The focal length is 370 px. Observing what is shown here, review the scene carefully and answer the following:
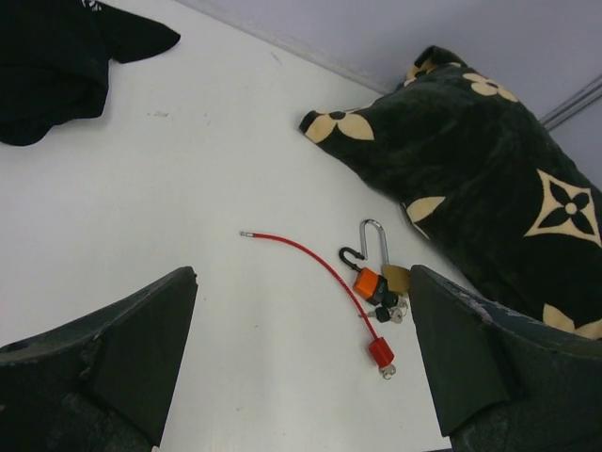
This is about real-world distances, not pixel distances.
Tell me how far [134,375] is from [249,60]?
25.75 inches

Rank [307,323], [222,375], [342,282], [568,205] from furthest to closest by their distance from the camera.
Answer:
[568,205], [342,282], [307,323], [222,375]

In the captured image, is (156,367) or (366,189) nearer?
(156,367)

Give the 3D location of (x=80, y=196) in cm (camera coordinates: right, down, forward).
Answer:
(-24.9, -3.2, 40.0)

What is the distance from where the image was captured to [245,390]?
1.295 ft

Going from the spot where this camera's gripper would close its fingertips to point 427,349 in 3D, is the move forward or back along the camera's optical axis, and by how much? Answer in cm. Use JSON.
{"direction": "back", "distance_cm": 2.4}

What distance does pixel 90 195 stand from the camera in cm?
40.6

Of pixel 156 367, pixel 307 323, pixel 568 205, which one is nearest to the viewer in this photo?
pixel 156 367

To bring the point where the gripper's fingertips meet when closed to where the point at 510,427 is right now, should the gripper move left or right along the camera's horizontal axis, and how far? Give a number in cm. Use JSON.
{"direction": "right", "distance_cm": 4.5}

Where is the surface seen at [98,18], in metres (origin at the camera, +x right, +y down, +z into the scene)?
(-0.262, -0.259, 0.455)

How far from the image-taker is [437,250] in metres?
0.677

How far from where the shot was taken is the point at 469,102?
1.943 ft

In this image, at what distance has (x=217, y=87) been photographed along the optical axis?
1.918 ft

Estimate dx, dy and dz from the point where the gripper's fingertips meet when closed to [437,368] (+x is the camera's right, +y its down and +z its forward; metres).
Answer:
(0.044, 0.026, -0.034)

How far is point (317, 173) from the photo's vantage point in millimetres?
608

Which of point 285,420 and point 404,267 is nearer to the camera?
point 285,420

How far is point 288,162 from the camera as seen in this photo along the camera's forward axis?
0.586 metres

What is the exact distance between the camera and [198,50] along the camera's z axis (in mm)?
599

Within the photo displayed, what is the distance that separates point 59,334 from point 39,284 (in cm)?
32.9

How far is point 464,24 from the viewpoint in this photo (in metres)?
0.714

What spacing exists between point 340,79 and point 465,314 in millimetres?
759

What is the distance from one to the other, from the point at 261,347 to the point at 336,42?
0.600 metres

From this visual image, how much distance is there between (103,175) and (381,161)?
422 mm

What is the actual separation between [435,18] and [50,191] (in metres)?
0.705

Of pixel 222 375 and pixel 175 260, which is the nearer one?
pixel 222 375

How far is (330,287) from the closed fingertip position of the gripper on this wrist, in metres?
0.373

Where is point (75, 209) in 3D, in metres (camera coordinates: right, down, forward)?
(-0.249, -0.017, 0.391)
